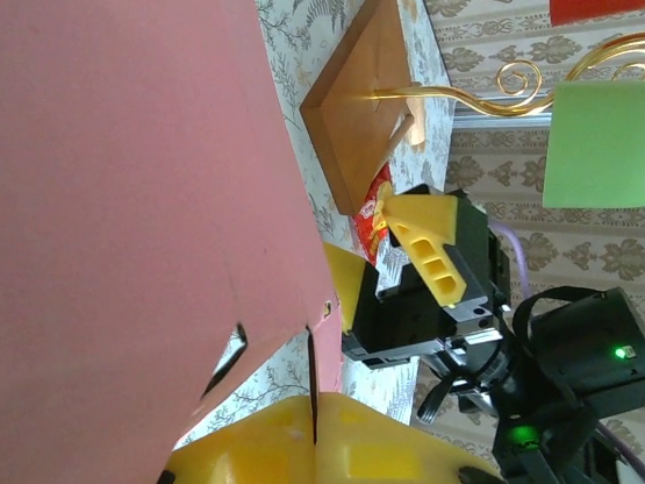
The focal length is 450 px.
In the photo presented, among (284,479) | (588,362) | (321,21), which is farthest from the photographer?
(321,21)

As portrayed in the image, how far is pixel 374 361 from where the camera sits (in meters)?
0.30

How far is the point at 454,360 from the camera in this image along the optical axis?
0.28 meters

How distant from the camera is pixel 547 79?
0.76 meters

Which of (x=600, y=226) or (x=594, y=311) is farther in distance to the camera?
(x=600, y=226)

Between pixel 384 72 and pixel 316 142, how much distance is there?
13.8 centimetres

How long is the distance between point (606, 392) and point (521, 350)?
0.05 m

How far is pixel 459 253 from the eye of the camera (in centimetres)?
22.3

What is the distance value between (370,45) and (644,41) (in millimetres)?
209

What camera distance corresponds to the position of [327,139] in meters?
0.36

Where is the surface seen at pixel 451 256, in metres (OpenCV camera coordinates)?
(0.064, 0.007, 0.226)

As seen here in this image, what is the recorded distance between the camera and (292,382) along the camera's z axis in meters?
0.38

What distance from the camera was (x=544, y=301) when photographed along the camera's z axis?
1.036ft

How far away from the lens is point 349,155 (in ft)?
1.30

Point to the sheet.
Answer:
(84,205)

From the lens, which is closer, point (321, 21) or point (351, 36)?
point (321, 21)

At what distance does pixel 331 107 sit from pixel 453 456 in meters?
0.32

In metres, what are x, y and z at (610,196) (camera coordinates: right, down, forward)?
(0.175, -0.028, 0.278)
